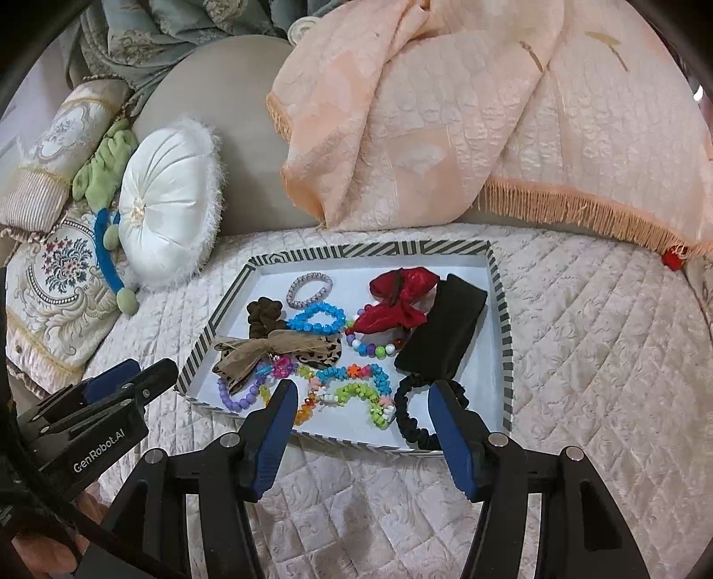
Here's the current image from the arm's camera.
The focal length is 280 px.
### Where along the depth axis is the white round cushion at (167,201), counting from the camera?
Close to 389 millimeters.

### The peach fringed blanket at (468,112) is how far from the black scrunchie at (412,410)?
Around 338 millimeters, point to point.

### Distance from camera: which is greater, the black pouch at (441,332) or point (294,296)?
Point (294,296), by depth.

